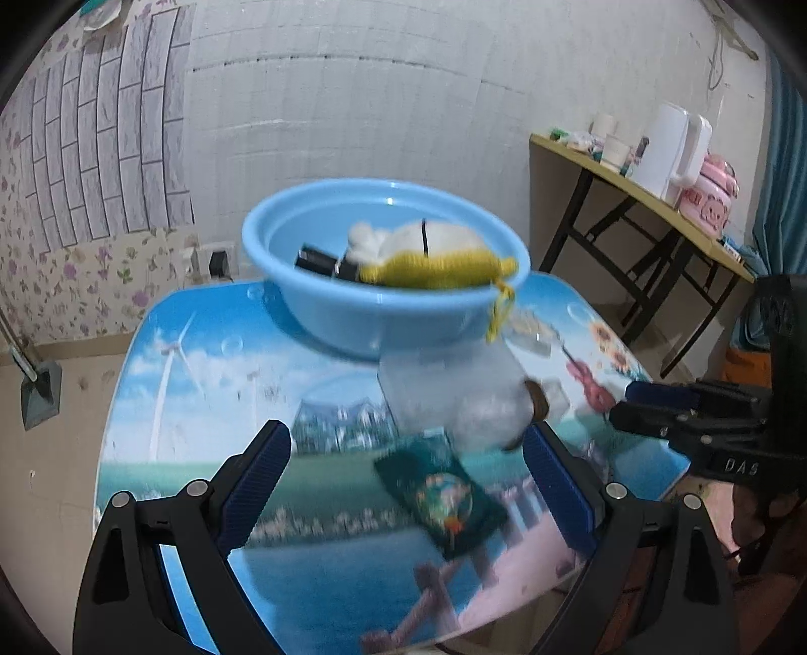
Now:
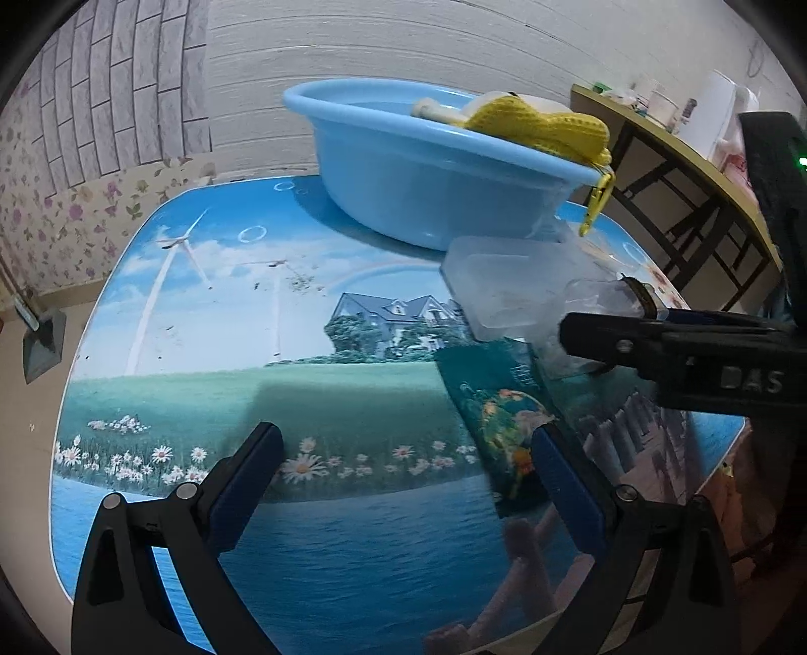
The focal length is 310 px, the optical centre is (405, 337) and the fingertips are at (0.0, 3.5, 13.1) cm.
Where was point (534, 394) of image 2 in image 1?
[452, 472]
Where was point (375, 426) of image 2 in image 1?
[324, 501]
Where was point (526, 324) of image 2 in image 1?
[439, 422]
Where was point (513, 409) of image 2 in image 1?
[438, 486]
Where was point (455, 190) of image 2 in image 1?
[378, 323]
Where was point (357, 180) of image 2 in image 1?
[306, 311]
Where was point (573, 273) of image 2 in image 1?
[483, 375]
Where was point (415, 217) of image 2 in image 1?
[353, 339]
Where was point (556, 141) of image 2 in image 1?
[453, 278]
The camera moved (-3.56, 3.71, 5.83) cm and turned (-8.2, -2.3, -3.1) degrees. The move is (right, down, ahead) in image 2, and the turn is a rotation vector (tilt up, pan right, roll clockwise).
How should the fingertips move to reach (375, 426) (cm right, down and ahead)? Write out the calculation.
In image 1: (324, 501)
Lens distortion: too large to triangulate
Depth by eye ≈ 12.7 cm
Right of the camera ≈ -1.3 cm
Down from the camera ≈ 3.8 cm
Offset = (right, down, depth) - fingertips = (-1.3, 3.8, 12.7) - (0.0, 3.5, 13.1) = (-1.3, 0.3, -0.4) cm
Between the fingers? yes
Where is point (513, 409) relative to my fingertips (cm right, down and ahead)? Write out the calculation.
In image 1: (438, 486)
Lens distortion: too large to triangulate
Depth by eye ≈ 13.2 cm
Right of the camera ≈ 4.9 cm
Down from the camera ≈ 3.3 cm
Offset = (right, down, depth) - fingertips = (4.9, 3.3, 13.2) - (0.0, 3.5, 13.1) = (4.9, -0.2, 0.1) cm
Between the fingers? maybe
